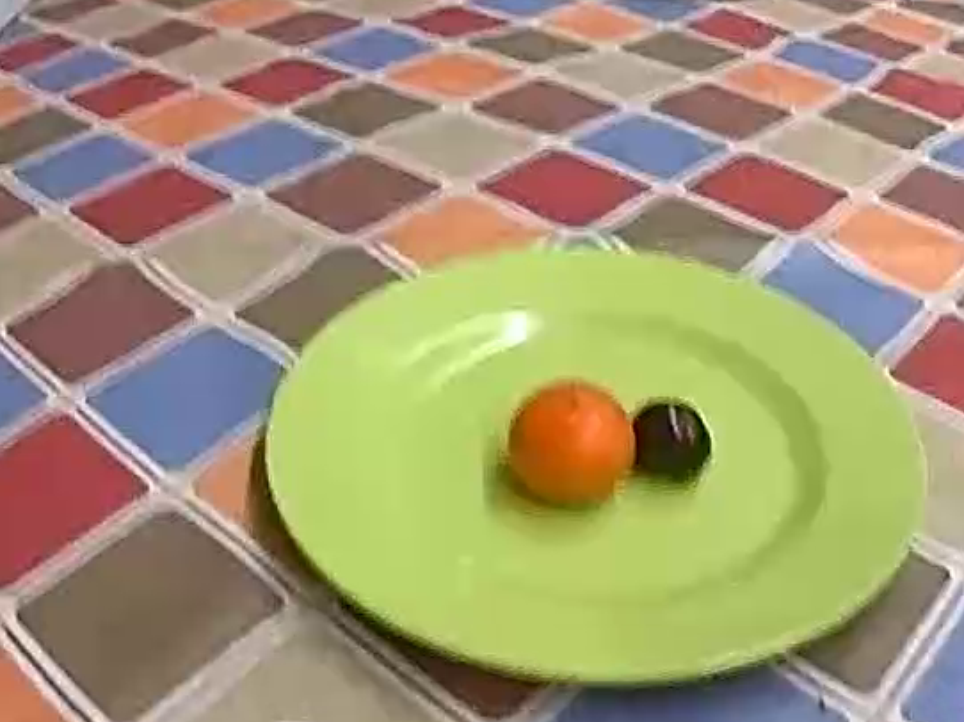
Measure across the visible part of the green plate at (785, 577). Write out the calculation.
Real span ≈ 21.9 cm
Edge pixels: (262, 466), (925, 466)
Span in pixels = 925 - 262 = 663 px
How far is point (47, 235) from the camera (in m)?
0.476
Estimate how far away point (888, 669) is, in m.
0.319
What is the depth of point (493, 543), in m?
0.338
